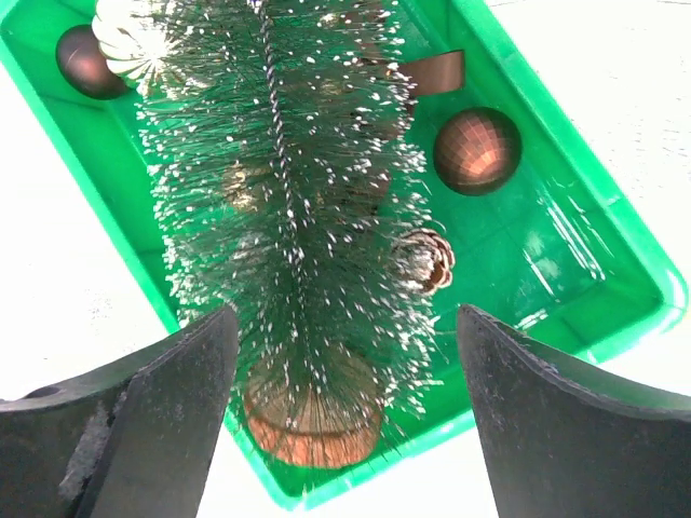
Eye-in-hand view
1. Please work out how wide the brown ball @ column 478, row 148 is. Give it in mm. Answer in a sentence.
Side to side, the width of the brown ball @ column 478, row 148 is about 45 mm.
